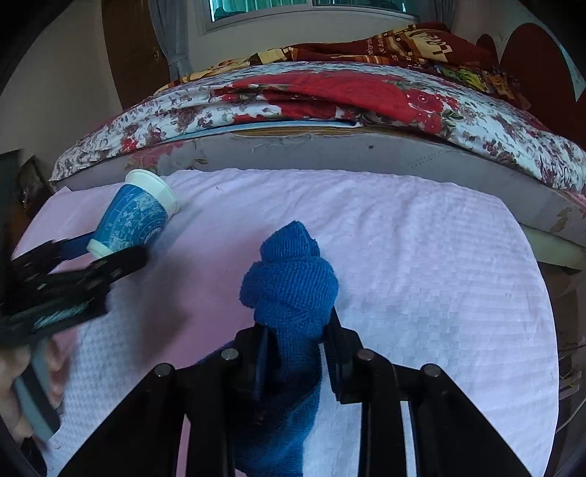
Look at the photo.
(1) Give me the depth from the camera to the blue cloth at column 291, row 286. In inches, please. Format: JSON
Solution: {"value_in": 3.6}
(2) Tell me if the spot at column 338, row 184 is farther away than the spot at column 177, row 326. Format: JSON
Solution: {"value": true}
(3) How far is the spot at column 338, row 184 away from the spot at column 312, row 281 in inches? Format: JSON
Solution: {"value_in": 5.8}
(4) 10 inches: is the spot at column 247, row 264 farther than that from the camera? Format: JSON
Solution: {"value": false}
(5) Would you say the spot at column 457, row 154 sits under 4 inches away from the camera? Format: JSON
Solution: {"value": false}
